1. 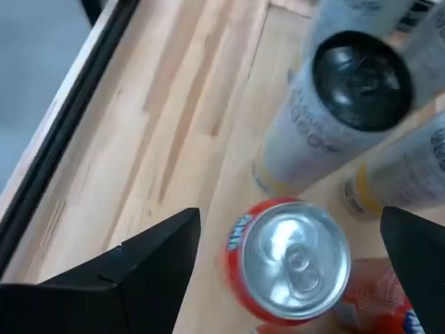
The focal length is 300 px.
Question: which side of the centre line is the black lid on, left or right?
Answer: right

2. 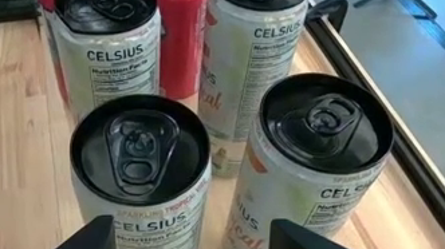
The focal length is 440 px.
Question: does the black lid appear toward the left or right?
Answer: left

